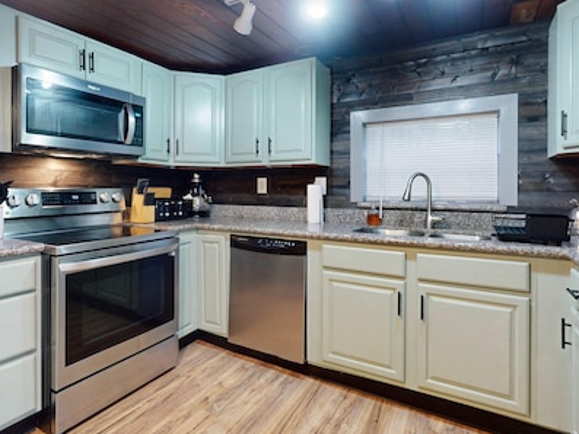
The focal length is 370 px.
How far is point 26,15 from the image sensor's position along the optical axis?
180 centimetres

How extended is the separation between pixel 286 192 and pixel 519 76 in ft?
5.65

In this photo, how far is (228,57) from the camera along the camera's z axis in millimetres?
2784

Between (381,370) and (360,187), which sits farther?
(360,187)

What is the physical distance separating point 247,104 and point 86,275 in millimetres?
1750

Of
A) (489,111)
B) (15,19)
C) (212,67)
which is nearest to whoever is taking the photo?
(15,19)

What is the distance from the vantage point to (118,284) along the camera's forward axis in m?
1.93

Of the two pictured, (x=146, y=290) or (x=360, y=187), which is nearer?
(x=146, y=290)

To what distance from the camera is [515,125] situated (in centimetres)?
236

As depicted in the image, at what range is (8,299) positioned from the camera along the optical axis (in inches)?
59.7

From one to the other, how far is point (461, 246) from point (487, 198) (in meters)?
0.80

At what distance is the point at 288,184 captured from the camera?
306cm

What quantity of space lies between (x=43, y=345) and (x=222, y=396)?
953 millimetres

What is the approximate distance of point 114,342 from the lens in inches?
75.0

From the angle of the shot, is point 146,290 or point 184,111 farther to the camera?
point 184,111

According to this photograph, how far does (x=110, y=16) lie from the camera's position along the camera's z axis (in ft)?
6.59

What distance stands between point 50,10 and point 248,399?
2426 millimetres

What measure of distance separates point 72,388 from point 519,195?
2670mm

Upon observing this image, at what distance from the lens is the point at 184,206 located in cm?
305

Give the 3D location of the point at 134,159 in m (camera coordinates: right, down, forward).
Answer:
(-1.10, -0.41, 2.49)

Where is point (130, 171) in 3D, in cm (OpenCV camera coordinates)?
(-128, -37, 282)

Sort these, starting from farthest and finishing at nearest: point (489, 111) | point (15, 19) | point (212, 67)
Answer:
point (212, 67) → point (489, 111) → point (15, 19)

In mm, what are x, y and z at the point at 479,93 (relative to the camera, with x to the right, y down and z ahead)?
(1184, -793, 2440)
